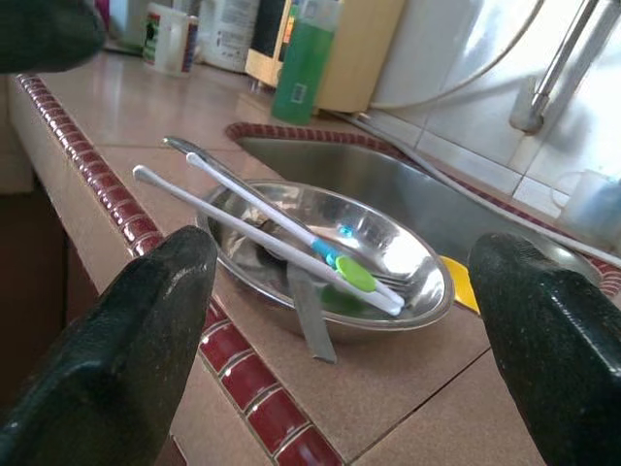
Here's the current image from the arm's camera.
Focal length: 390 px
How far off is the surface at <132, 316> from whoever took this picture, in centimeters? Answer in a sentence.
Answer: The surface at <132, 316> has a depth from the camera of 6.2 centimeters.
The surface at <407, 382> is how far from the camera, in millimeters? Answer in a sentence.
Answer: From the lens, the surface at <407, 382> is about 180 millimeters away.
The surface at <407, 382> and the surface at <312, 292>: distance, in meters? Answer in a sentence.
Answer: distance from the surface at <407, 382> to the surface at <312, 292> is roughly 0.063 meters
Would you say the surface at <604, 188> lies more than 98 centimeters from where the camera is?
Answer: nope
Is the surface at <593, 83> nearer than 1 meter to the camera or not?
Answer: yep
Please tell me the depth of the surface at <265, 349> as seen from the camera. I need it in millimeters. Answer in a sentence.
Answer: The distance from the camera to the surface at <265, 349> is 169 millimeters.
